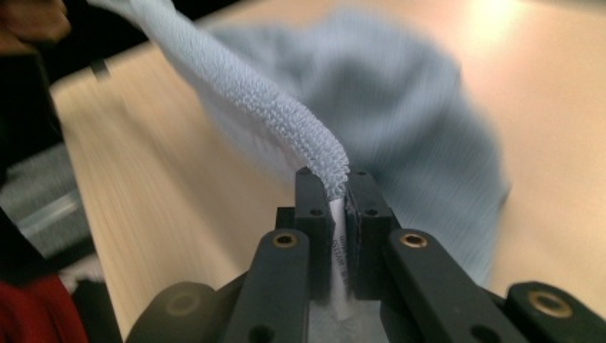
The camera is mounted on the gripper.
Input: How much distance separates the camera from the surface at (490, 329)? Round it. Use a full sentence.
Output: In camera coordinates, the surface at (490, 329) has a depth of 2 inches.
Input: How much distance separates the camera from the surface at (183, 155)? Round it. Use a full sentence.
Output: In camera coordinates, the surface at (183, 155) has a depth of 12 inches.
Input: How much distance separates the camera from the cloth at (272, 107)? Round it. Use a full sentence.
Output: In camera coordinates, the cloth at (272, 107) has a depth of 5 inches.
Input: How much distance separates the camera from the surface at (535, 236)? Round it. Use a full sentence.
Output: In camera coordinates, the surface at (535, 236) has a depth of 8 inches.
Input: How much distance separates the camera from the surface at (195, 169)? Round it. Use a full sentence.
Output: In camera coordinates, the surface at (195, 169) has a depth of 11 inches.
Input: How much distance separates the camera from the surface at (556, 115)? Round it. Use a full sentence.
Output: In camera coordinates, the surface at (556, 115) has a depth of 10 inches.
